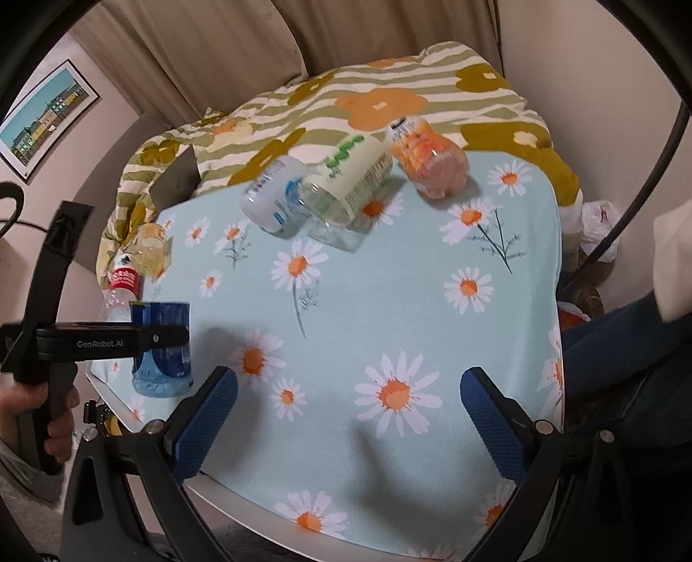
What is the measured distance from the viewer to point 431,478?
148 mm

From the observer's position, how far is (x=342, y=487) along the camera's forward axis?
0.538 feet

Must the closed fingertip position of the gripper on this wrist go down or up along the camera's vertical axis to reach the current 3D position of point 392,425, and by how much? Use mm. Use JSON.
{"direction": "down", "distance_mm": 59}

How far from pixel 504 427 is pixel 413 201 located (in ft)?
0.759

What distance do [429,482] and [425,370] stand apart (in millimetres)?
86

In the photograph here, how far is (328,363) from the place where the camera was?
0.214 metres

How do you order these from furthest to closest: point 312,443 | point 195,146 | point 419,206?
point 195,146 → point 419,206 → point 312,443

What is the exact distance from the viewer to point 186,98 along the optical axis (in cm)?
116.1

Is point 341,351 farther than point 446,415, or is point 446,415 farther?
point 341,351

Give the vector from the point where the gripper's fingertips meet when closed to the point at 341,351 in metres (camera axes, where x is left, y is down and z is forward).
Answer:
(0.005, 0.010, 0.085)

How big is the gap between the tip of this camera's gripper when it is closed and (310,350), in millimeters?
101

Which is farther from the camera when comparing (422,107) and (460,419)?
(422,107)

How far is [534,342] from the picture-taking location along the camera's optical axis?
0.148 meters

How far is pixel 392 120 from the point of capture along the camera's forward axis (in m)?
0.629

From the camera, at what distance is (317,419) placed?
196 mm

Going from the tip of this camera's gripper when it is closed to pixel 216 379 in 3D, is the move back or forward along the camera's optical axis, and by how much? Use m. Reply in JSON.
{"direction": "back", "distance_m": 0.034}

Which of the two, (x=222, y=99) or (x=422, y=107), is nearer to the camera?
(x=422, y=107)

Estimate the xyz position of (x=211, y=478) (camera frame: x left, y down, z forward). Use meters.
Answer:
(0.138, 0.187, 0.196)

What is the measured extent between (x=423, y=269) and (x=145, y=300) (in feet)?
1.456

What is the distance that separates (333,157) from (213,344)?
23.2 centimetres

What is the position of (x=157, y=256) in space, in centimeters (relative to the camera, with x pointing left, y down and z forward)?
(31.0, -6.3, 35.3)

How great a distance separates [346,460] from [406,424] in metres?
0.055

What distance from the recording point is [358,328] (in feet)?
0.715

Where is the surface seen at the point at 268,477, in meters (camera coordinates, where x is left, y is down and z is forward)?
(0.068, 0.159, 0.183)

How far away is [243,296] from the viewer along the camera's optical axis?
0.277 m

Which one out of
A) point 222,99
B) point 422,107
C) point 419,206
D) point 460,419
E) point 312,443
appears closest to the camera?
point 460,419

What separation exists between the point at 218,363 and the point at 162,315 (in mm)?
84
